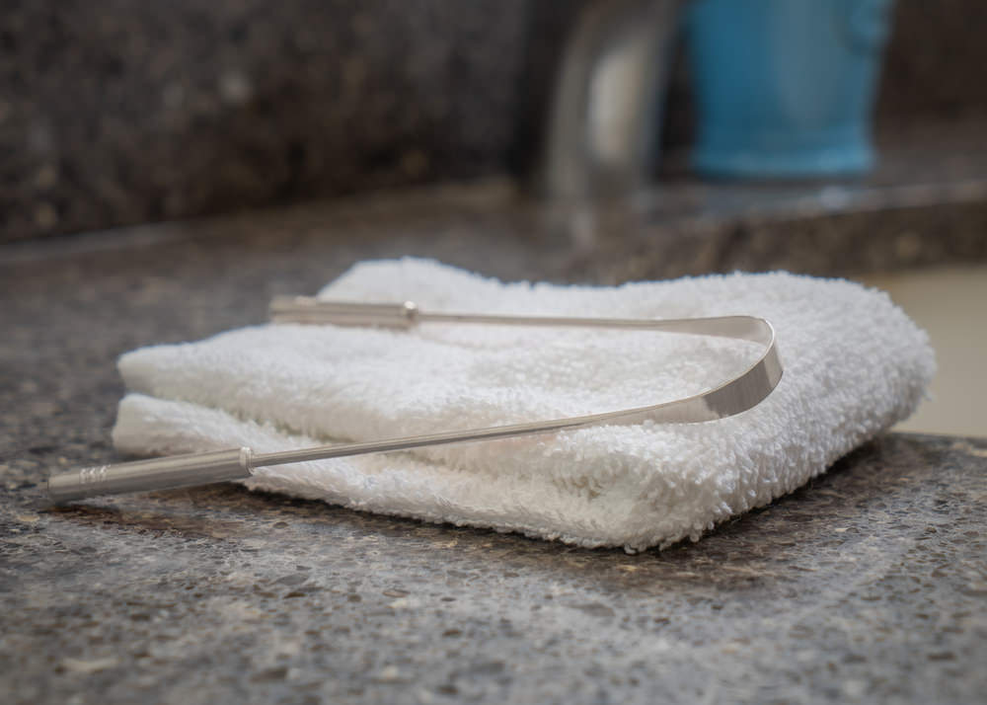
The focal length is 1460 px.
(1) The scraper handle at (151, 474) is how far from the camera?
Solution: 10.3 inches
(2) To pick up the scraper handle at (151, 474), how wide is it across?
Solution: 0.2 inches
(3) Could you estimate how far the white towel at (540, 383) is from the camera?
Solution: 11.1 inches
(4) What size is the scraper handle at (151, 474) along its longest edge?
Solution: 1.5 inches
